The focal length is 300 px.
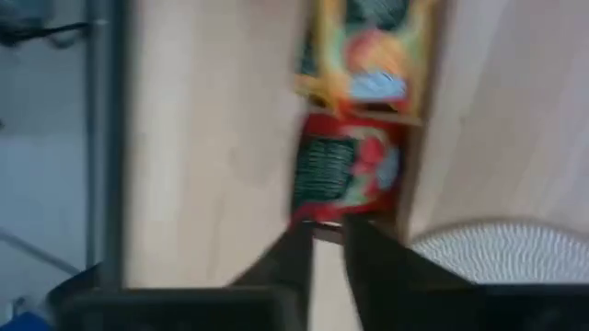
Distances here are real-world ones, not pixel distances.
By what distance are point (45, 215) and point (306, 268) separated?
8.035ft

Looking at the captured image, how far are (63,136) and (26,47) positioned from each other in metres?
0.498

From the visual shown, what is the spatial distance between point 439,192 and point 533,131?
0.245 feet

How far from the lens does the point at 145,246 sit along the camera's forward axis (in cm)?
36.0

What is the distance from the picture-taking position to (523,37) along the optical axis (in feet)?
0.638

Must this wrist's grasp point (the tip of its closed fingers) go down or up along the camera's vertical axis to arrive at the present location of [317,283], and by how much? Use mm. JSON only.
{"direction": "down", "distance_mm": 93}

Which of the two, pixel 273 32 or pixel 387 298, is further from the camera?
pixel 273 32

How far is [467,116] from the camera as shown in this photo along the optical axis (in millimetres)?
216

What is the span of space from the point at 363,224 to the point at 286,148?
0.183 meters

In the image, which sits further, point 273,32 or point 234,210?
point 234,210

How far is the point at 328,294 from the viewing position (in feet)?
0.940

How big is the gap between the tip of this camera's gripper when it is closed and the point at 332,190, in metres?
0.068

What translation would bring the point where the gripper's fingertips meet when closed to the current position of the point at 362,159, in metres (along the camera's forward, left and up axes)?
(0.065, -0.028, 0.024)

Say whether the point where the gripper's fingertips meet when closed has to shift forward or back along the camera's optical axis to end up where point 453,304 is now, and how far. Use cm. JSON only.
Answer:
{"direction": "back", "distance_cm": 6.8}

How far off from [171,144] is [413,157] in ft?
0.777

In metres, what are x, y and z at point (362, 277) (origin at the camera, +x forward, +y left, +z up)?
(0.081, -0.018, -0.030)

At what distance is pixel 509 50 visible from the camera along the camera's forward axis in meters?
0.198

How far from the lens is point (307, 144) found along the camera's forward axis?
0.178 metres

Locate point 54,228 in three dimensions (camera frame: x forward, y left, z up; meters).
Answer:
(1.883, 1.550, -0.382)

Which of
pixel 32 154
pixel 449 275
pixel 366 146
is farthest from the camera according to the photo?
pixel 32 154

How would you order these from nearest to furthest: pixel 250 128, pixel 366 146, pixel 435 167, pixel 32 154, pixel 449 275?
pixel 449 275 → pixel 366 146 → pixel 435 167 → pixel 250 128 → pixel 32 154

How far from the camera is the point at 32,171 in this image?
1829 millimetres

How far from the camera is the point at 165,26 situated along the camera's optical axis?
0.281 metres

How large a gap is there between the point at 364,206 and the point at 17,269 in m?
2.782

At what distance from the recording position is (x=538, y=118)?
20.1cm

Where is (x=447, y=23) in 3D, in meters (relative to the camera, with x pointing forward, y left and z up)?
(0.206, -0.105, 0.102)

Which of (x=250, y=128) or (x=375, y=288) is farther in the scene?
(x=250, y=128)
